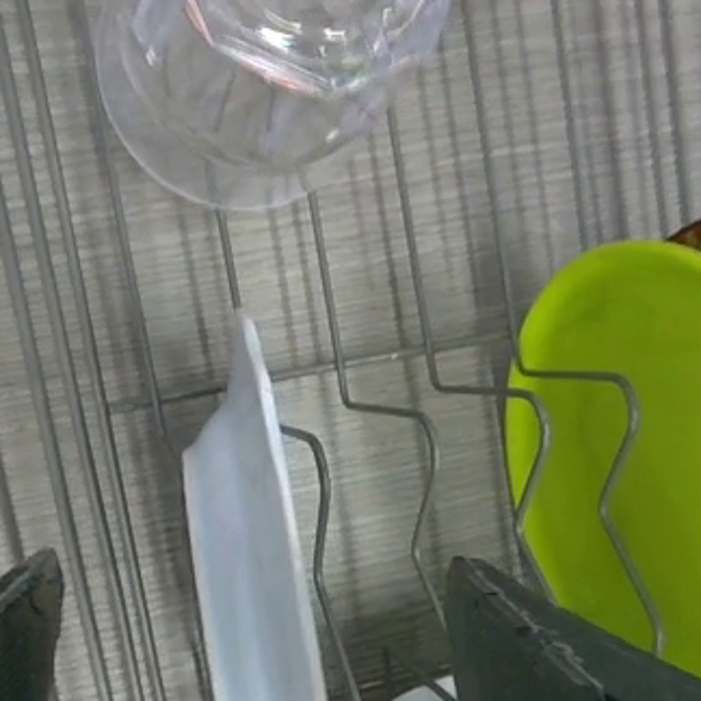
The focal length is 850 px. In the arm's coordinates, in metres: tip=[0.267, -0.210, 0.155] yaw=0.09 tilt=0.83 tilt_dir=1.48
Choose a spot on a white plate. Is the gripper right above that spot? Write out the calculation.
White plate: pixel (243, 528)
Spot straight below the gripper: (241, 556)
Gap right in the picture ~ 0.000 m
Gap up in the picture ~ 0.005 m
Picture right, in the arm's axes = (cos(yaw), sin(yaw)) = (cos(0.09), sin(0.09)) = (0.996, 0.090)
Picture up, in the arm's axes = (-sin(yaw), cos(yaw)) = (-0.090, 0.996)
Move = gap right * picture right + gap up * picture up = 0.000 * (0.996, 0.090) + 0.005 * (-0.090, 0.996) = (0.000, 0.005) m
Goal = tip + move = (0.267, -0.210) + (0.000, 0.005) = (0.267, -0.205) m
Length of the move = sqrt(0.000**2 + 0.005**2) = 0.005 m
Lined up (within 0.02 m)? 0.005 < 0.02, so yes
